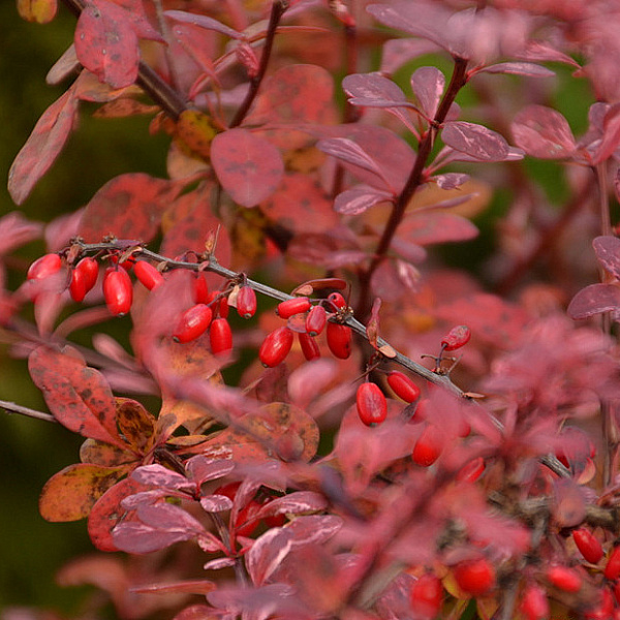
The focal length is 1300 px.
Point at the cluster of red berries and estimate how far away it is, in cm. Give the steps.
Pixel: (308, 330)
Opposite edges: (258, 350), (348, 312)
Span in pixels = sqrt((348 - 258)^2 + (350 - 312)^2) = 98 px
Real span ≈ 1.7 cm
Depth = focal length * real span / span in pixels = 1300 * 1.7 / 98 = 22.6 cm
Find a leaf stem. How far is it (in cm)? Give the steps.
Pixel: (411, 183)
Opposite edges: (358, 311), (465, 59)
Span in pixels = sqrt((465 - 358)^2 + (311 - 59)^2) = 274 px
Real span ≈ 5.6 cm
Depth = focal length * real span / span in pixels = 1300 * 5.6 / 274 = 26.6 cm
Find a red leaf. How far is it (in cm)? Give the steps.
Pixel: (42, 146)
Opposite edges: (11, 197), (73, 90)
Span in pixels = sqrt((73 - 11)^2 + (197 - 90)^2) = 124 px
Real span ≈ 2.3 cm
Depth = focal length * real span / span in pixels = 1300 * 2.3 / 124 = 24.1 cm
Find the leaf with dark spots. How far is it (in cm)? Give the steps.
Pixel: (128, 208)
Opposite edges: (78, 230), (184, 183)
Span in pixels = sqrt((184 - 78)^2 + (230 - 183)^2) = 116 px
Real span ≈ 2.5 cm
Depth = focal length * real span / span in pixels = 1300 * 2.5 / 116 = 28.0 cm
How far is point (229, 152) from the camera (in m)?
0.259
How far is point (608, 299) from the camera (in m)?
0.231
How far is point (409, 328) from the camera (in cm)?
31.9
